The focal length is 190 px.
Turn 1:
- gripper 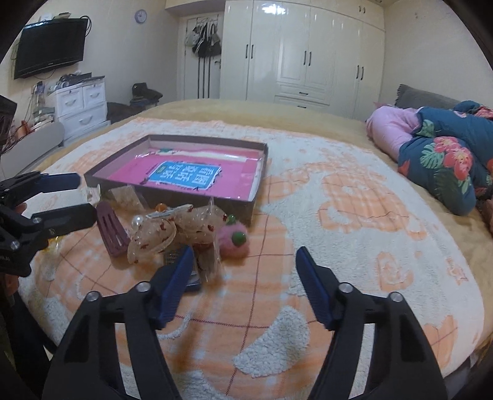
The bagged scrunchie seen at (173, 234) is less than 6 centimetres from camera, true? nope
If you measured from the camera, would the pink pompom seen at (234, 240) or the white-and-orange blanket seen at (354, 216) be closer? the pink pompom
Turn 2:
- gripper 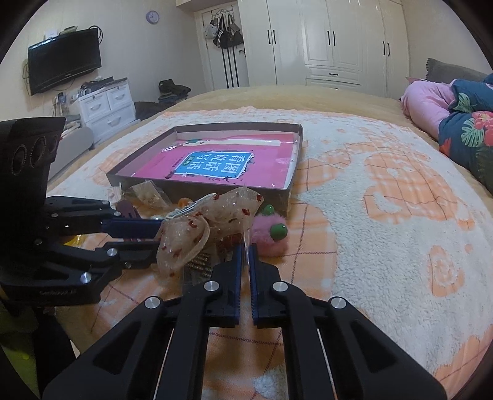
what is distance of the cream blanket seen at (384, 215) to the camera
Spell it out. seventeen centimetres
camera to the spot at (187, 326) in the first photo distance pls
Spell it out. twelve centimetres
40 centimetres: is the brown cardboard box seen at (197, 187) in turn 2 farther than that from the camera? nope
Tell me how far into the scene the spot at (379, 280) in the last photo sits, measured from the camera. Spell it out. twelve centimetres
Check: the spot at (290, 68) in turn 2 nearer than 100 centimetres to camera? nope
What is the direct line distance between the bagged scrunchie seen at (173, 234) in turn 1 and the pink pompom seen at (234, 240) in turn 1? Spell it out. seven centimetres
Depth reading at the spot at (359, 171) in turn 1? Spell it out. forty centimetres
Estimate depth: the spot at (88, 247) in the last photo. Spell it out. eighteen centimetres
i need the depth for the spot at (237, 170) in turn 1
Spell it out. thirty-six centimetres
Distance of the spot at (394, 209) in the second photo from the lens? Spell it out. eighteen centimetres
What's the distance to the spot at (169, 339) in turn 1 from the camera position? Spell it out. eleven centimetres
